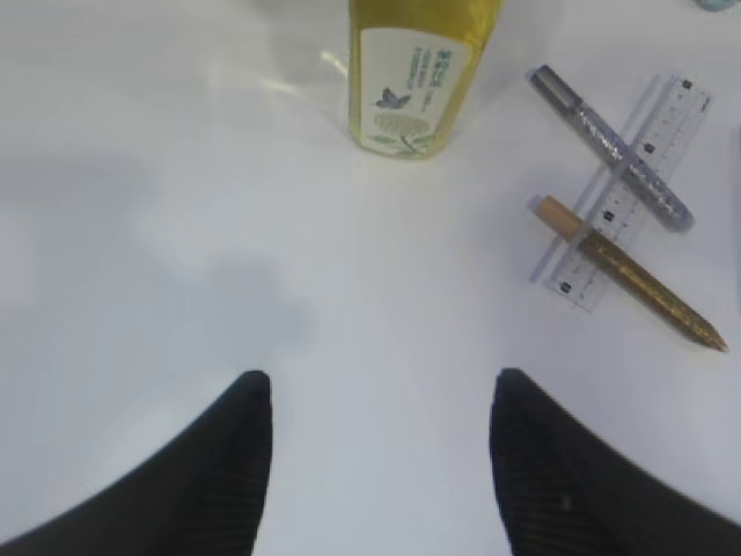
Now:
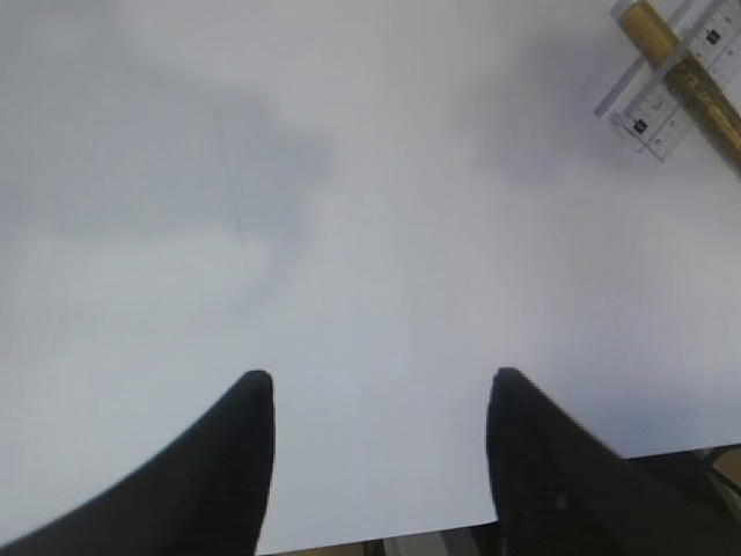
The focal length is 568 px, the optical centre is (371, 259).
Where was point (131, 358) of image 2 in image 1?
hidden
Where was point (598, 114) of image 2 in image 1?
[532, 281]
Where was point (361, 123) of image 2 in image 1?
[343, 304]
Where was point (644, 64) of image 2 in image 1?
[561, 241]
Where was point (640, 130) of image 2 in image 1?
[566, 290]
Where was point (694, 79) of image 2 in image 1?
[601, 247]
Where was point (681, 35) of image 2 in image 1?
[584, 216]
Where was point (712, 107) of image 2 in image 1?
[623, 267]
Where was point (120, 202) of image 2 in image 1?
[149, 386]
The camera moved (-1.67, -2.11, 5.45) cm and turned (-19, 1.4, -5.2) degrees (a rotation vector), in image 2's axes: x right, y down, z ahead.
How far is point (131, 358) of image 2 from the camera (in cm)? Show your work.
Match in image 1: hidden, so can't triangulate
Depth by eye ≈ 26.8 cm
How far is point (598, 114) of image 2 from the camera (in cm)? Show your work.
Match in image 1: (532, 281)
Lens distortion: small
With the camera's turn undone = (532, 281) rotated by (19, -1.4, 5.2) degrees = (529, 103)
Disparity in x = 529 − 598 = -69 px
Pixels from centre = 529 − 371 = 158 px
Depth = (focal length × move right − pixels from centre × move ahead) ÷ disparity = (568 × (-1.67) − 158 × 5.45) ÷ (-69) = (-948.56 − 861.1) ÷ (-69) = -1809.66 ÷ (-69) = 26.2 cm
